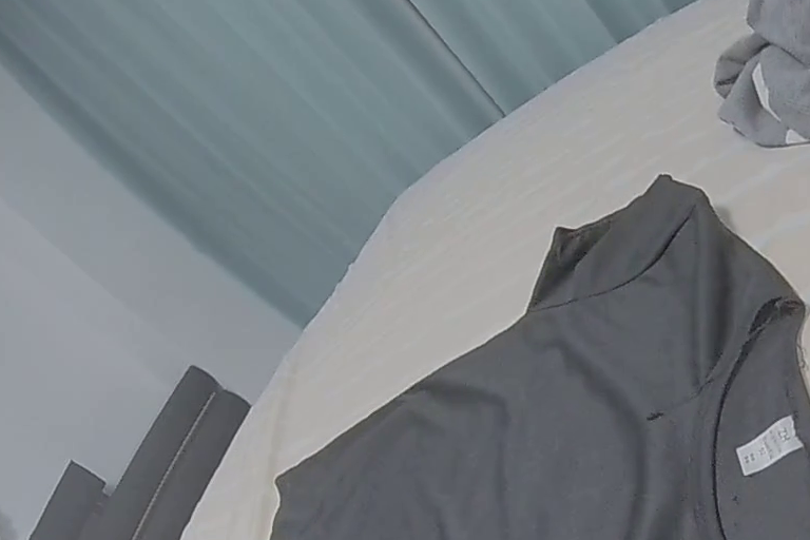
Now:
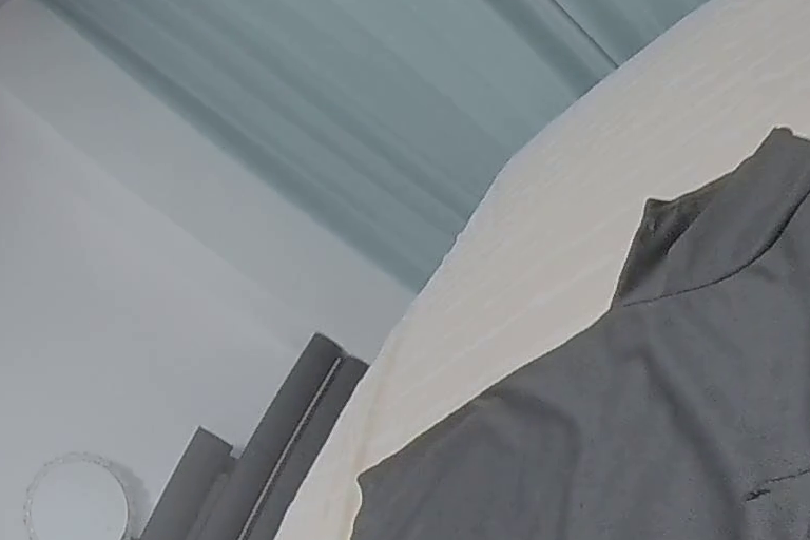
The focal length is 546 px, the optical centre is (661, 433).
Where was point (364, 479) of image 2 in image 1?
[281, 481]
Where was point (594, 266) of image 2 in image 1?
[505, 283]
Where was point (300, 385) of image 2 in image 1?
[174, 419]
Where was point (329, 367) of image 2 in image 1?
[205, 400]
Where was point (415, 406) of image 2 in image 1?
[329, 415]
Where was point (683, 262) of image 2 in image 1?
[588, 275]
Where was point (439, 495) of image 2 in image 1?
[373, 476]
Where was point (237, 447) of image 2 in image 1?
[110, 483]
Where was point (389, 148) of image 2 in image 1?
[279, 177]
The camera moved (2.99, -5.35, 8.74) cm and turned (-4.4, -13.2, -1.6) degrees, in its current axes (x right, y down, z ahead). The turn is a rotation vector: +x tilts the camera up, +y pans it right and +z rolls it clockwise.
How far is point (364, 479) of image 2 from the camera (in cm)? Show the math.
Match in image 1: (281, 481)
Lens distortion: too large to triangulate
Estimated depth ≈ 59.3 cm
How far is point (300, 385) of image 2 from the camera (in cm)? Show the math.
Match in image 1: (174, 419)
Lens distortion: too large to triangulate
Estimated depth ≈ 211.0 cm
